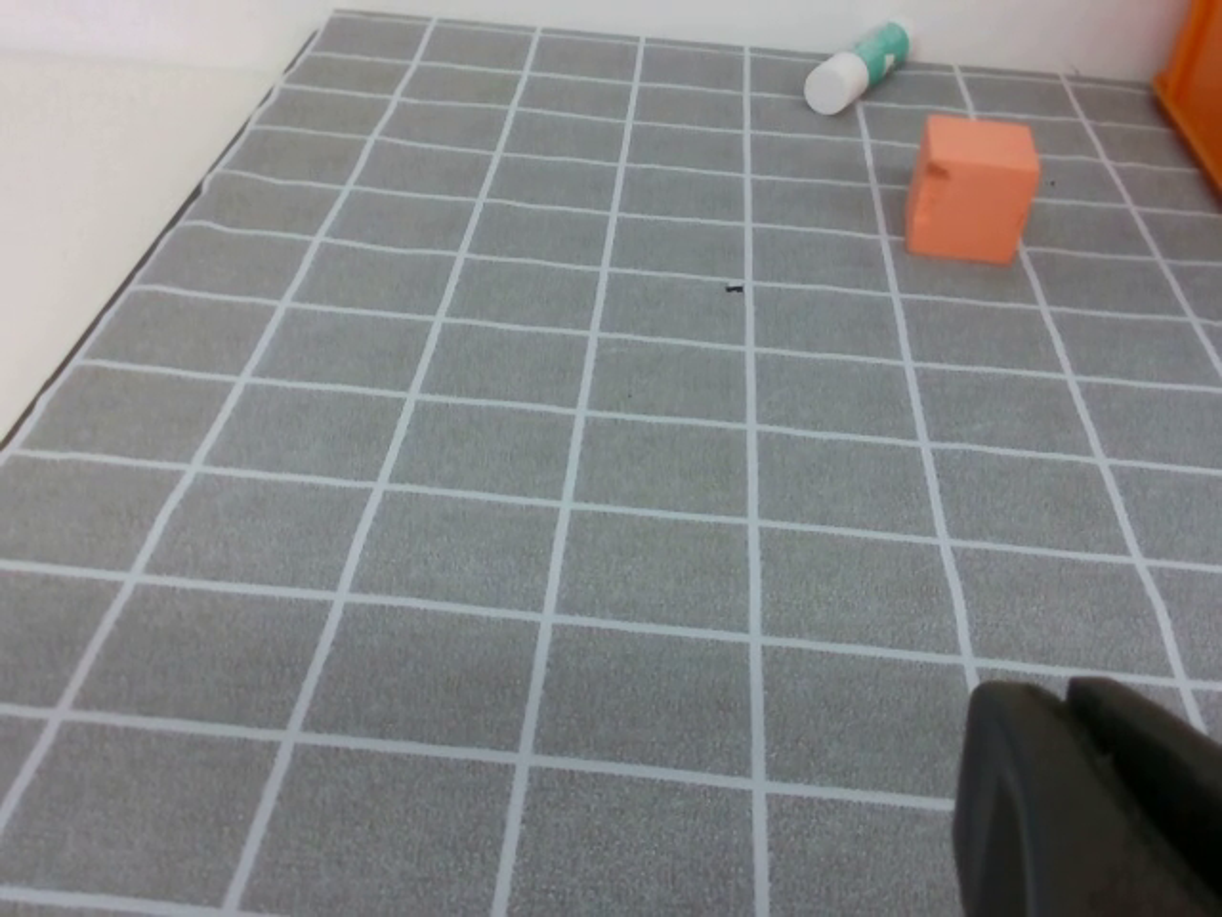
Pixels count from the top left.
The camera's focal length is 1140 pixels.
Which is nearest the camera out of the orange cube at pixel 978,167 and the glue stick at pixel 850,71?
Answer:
orange cube
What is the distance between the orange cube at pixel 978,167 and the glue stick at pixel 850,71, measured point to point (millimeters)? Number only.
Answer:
129
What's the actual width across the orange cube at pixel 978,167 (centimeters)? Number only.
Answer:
4.0
